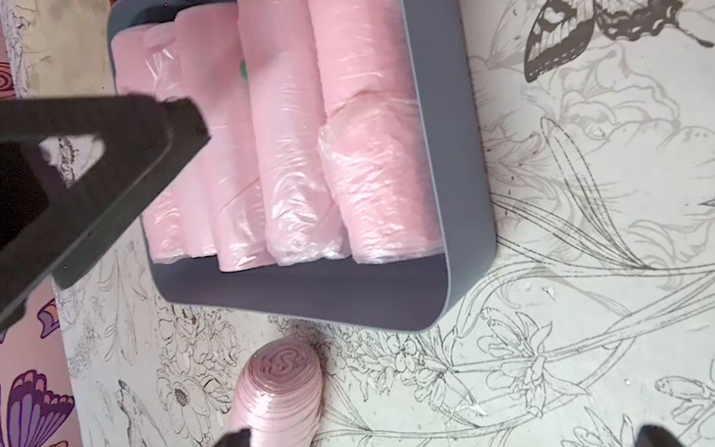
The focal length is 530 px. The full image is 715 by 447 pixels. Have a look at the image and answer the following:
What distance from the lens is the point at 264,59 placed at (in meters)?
0.25

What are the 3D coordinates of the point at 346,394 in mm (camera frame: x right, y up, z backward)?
(-3, -91, -331)

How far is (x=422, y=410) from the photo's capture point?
28.4 cm

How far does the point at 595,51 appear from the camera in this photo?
6.83 inches

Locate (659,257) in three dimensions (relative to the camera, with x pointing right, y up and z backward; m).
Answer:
(0.105, -0.011, -0.173)

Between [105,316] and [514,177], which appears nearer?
[514,177]

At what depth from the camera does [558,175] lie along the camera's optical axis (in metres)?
0.20

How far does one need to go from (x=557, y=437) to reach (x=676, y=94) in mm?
140

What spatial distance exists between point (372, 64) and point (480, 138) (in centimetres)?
5.7

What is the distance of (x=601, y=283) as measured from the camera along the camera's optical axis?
0.630 ft

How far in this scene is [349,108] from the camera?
0.646ft

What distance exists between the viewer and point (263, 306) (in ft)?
0.99

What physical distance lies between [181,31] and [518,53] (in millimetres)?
179

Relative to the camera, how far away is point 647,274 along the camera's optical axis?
0.18 m

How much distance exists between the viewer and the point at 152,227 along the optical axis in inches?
14.23

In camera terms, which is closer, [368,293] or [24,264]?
[24,264]

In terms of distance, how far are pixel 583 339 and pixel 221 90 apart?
0.20 meters

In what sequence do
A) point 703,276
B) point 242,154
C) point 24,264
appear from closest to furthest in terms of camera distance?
1. point 24,264
2. point 703,276
3. point 242,154

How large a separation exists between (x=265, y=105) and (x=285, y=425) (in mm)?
167

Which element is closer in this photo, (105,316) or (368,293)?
(368,293)

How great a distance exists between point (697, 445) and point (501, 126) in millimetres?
128

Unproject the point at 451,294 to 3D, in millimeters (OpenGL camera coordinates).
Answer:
(35, -23, -196)

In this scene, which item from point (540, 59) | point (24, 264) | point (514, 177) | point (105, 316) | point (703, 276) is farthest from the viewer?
point (105, 316)
